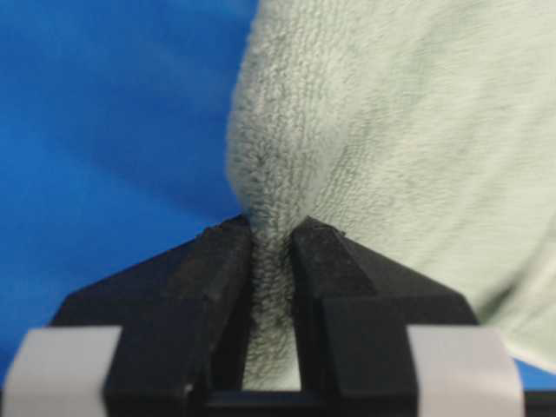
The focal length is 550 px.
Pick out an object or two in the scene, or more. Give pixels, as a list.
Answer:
- towel [391, 130]

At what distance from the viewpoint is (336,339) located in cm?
8.5

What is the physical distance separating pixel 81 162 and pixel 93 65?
0.05 meters

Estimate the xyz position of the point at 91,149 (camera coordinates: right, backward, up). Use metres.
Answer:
(-0.092, -0.289, 0.029)

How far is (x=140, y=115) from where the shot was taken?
0.28 m

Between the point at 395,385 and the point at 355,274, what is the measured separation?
0.112ft

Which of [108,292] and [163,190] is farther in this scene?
[163,190]

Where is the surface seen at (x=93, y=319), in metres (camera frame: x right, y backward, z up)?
(-0.028, -0.088, -0.018)

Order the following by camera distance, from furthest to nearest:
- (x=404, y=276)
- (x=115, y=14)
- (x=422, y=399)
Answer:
1. (x=115, y=14)
2. (x=404, y=276)
3. (x=422, y=399)

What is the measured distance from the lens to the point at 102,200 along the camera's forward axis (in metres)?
0.29

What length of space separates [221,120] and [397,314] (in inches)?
8.09

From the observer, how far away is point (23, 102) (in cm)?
28.4

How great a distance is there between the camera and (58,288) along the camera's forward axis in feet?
1.02

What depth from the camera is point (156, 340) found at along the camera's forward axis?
0.267ft

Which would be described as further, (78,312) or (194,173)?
(194,173)

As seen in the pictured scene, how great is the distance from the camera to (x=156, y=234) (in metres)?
0.30

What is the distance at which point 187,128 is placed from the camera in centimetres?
28.2

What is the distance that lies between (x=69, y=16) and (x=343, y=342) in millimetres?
246
